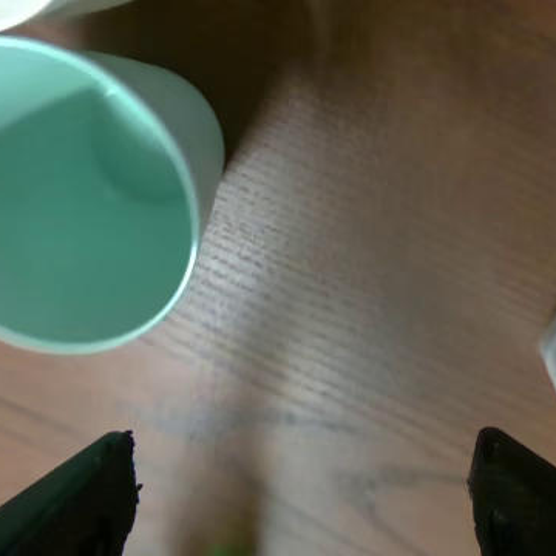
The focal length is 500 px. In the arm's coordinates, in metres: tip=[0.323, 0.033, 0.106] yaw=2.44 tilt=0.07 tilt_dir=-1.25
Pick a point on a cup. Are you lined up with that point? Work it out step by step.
Cup: pixel (44, 149)
Spot straight below the gripper: (308, 243)
Error right in the picture ≈ -0.088 m
Error up in the picture ≈ 0.041 m
Picture right, in the arm's axes = (cos(yaw), sin(yaw)) = (cos(2.44), sin(2.44)) = (-0.764, 0.645)
Picture up, in the arm's axes = (-sin(yaw), cos(yaw)) = (-0.645, -0.764)
Move = error right × picture right + error up × picture up = -0.088 × (-0.764, 0.645) + 0.041 × (-0.645, -0.764) = (0.041, -0.088) m
Goal = tip + move = (0.323, 0.033) + (0.041, -0.088) = (0.364, -0.055) m
Length of the move = √(0.041² + (-0.088)²) = 0.097 m
Lined up (within 0.02 m)? 0.097 ≥ 0.02, so no
